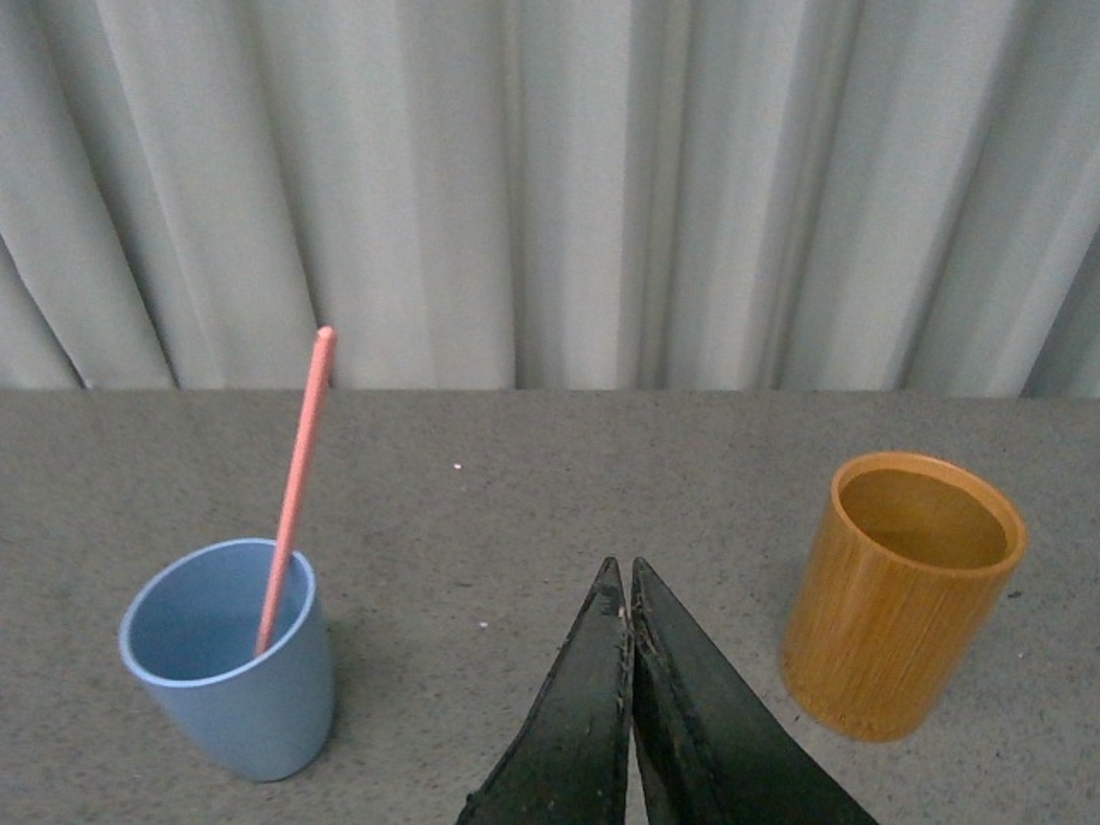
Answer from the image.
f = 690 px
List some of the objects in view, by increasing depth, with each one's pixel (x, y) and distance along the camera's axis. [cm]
- blue cup: [189, 635], 31.5 cm
- orange cup: [911, 554], 36.4 cm

